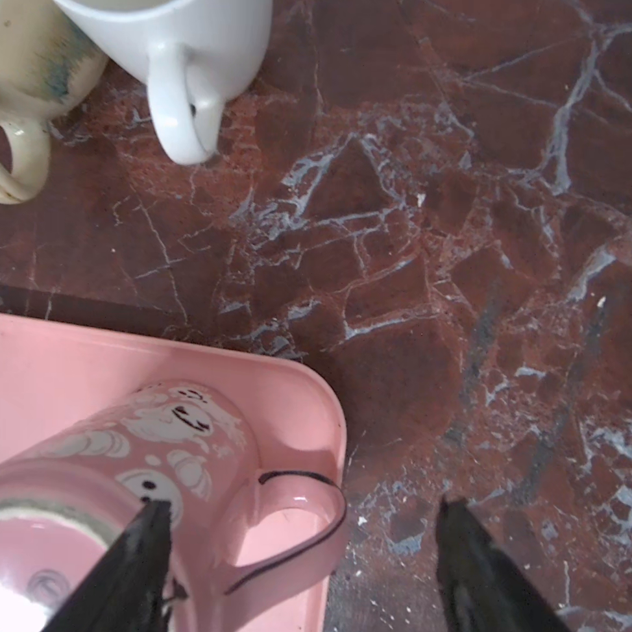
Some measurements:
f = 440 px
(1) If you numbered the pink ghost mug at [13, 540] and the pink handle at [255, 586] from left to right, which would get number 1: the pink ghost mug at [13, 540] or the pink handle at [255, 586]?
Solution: the pink ghost mug
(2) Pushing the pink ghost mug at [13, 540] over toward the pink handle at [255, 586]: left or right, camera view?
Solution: right
